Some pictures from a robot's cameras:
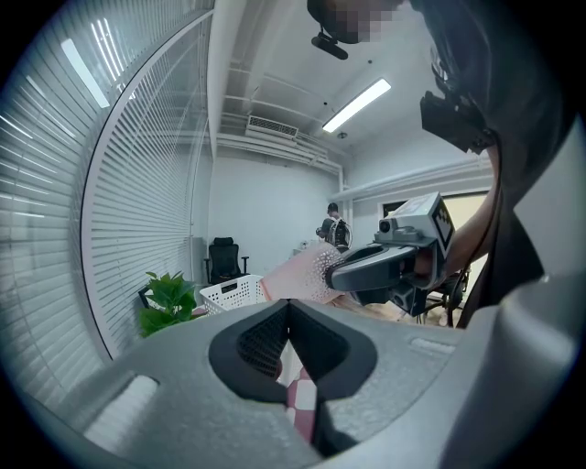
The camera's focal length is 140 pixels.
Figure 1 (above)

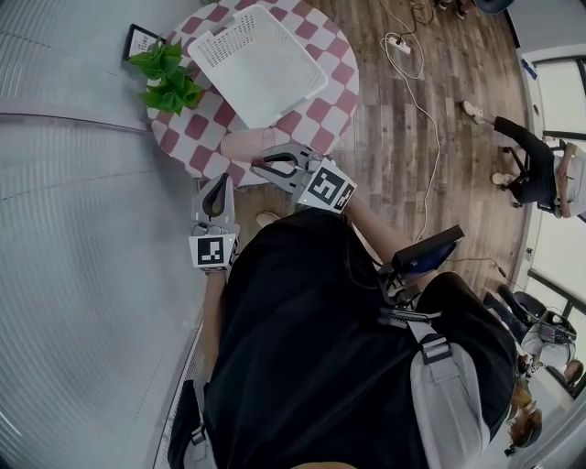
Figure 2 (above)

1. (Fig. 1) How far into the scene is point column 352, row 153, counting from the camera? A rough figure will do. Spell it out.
Three hundred nine centimetres.
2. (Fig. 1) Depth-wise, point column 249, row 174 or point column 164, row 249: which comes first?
Point column 164, row 249.
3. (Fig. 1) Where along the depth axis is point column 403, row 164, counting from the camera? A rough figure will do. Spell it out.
Two hundred four centimetres.
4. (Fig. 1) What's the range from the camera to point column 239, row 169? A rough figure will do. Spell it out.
Two hundred fifty-seven centimetres.
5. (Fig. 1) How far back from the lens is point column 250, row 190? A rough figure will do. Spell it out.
Two hundred sixty-six centimetres.
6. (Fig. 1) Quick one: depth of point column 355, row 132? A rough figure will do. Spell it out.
Two hundred forty-nine centimetres.
